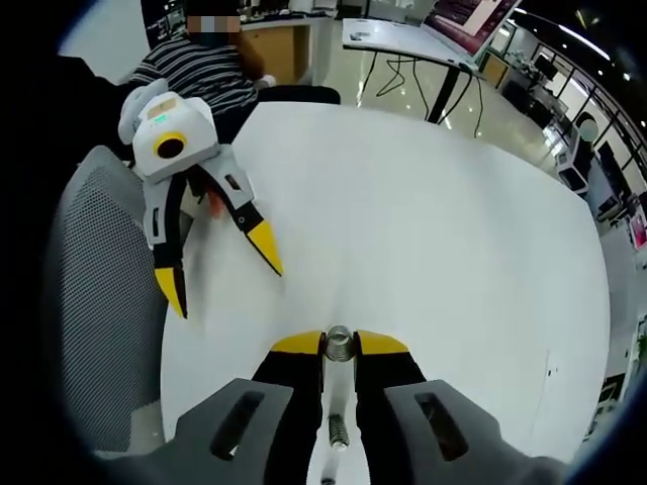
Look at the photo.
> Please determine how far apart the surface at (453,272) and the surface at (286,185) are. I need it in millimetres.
241
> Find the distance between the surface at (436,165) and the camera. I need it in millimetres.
307
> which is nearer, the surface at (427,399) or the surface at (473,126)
surface at (427,399)
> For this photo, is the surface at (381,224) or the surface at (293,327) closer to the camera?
surface at (293,327)
